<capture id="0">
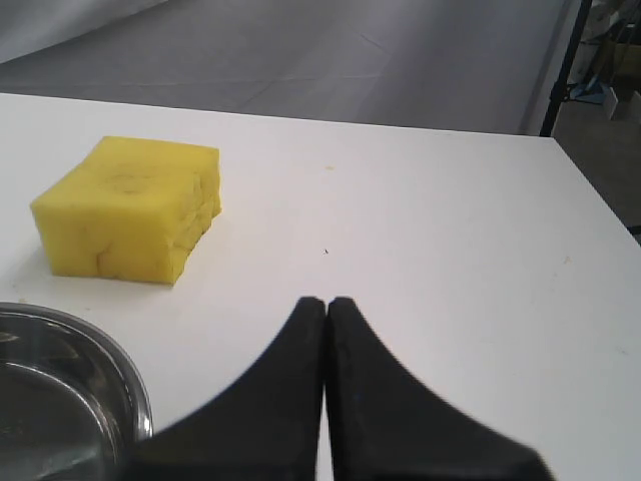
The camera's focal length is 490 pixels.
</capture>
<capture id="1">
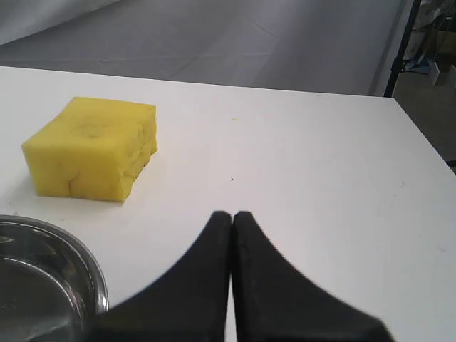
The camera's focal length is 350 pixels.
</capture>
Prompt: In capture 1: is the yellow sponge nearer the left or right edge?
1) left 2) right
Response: 1

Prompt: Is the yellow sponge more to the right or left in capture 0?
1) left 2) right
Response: 1

